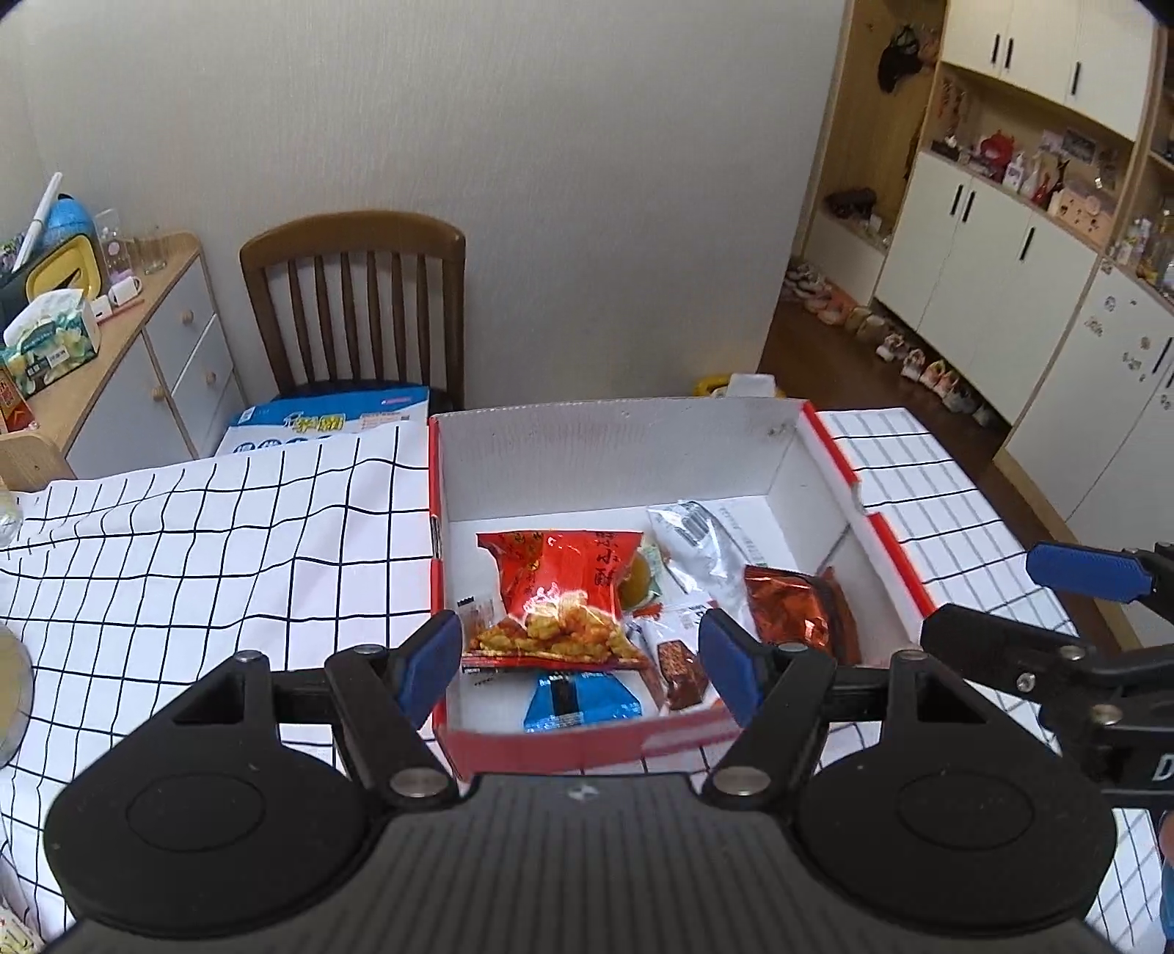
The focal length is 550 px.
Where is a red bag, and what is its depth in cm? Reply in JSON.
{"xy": [560, 577], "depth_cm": 29.3}
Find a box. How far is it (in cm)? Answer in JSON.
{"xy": [291, 419], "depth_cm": 93.0}
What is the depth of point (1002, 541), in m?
0.453
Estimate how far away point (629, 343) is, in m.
1.255
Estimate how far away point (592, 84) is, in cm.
79.8
